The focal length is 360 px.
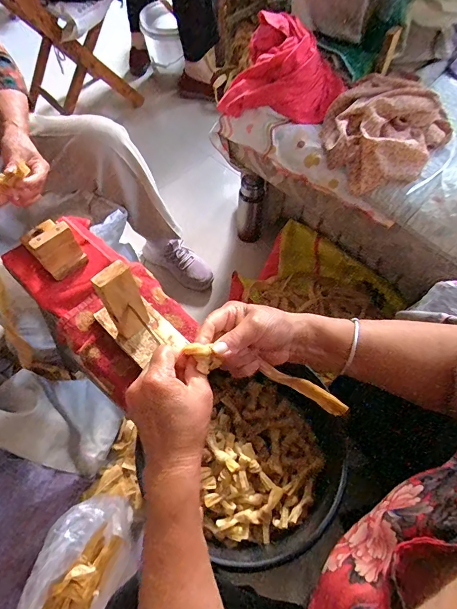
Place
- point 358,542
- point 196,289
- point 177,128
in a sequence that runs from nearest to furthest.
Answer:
point 358,542 < point 196,289 < point 177,128

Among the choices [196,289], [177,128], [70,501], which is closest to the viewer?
[70,501]

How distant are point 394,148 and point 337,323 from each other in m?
0.444

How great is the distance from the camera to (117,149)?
0.711 metres

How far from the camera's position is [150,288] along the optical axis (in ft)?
1.879

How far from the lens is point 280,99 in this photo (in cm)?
77.7

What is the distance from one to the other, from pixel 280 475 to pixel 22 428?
49.3 centimetres

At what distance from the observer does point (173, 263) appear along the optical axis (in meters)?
1.029

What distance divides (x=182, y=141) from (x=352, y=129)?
93.5 cm

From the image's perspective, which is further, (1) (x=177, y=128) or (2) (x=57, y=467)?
(1) (x=177, y=128)

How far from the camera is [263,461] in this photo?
59.3 centimetres

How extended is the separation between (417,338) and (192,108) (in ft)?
4.788

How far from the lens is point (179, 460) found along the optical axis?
317 mm

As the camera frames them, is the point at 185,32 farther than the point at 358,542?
Yes

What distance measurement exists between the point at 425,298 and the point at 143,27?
151.7 cm

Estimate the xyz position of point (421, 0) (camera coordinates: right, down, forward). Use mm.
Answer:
(417, -656, 781)

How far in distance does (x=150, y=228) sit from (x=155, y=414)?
2.098 ft

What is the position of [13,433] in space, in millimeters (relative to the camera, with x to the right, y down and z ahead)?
(-408, 246, 688)

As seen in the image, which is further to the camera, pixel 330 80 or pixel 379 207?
pixel 330 80

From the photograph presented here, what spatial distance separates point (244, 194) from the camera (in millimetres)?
997

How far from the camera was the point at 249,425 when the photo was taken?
2.119 feet

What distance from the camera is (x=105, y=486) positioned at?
81.2 centimetres

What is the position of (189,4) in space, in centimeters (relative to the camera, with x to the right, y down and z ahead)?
(-14.6, -112.4, 135.8)
